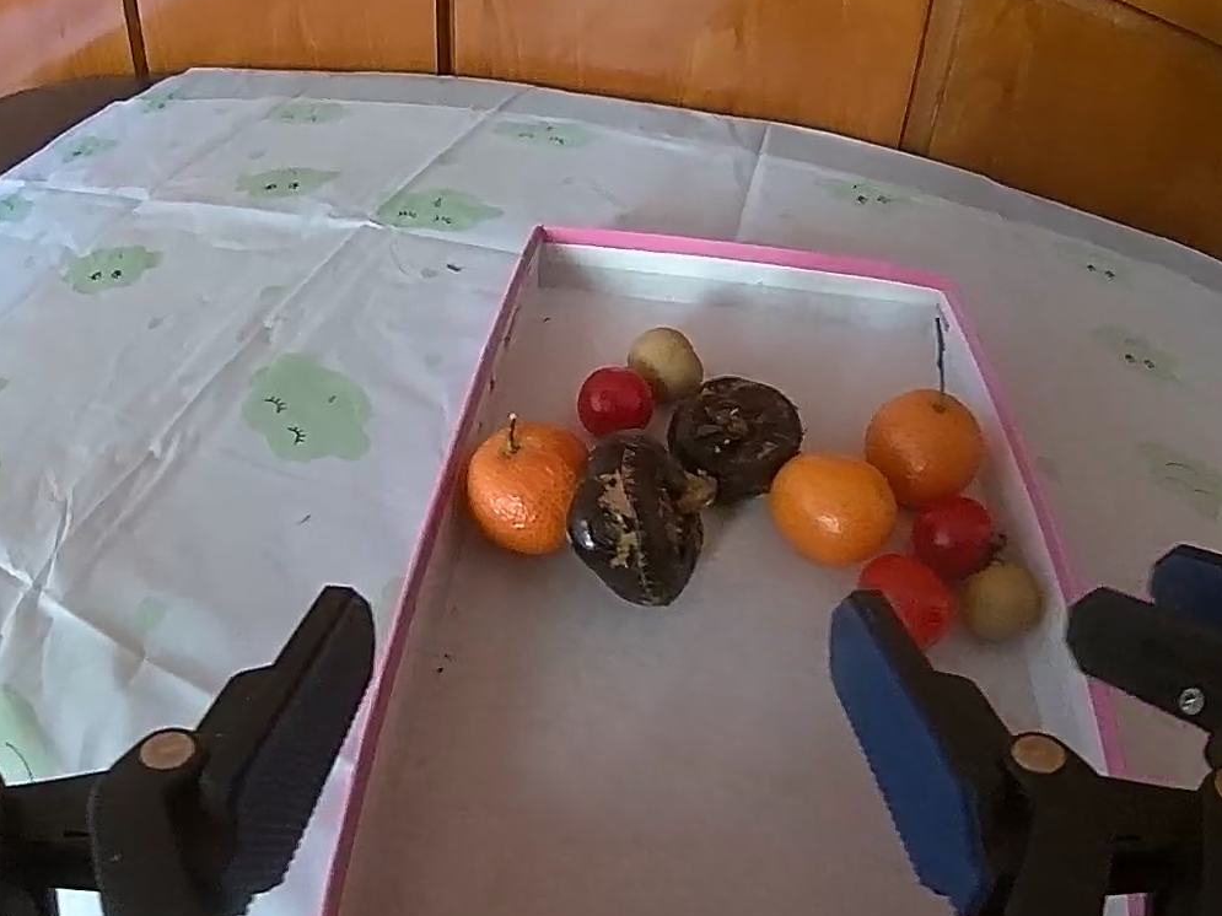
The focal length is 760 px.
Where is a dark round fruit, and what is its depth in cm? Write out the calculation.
Position in the image: (636, 510)
Endpoints: (614, 592), (663, 449)
Size in pixels = sqrt((663 - 614)^2 + (592 - 449)^2) = 151 px
Actual size: about 4.0 cm
Depth = focal length * actual size / size in pixels = 760 * 4.0 / 151 = 20.1 cm
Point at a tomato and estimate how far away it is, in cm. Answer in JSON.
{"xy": [915, 592], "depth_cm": 19.4}
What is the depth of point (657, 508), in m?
0.193
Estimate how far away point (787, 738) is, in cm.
18.3
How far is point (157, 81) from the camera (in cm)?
59.5
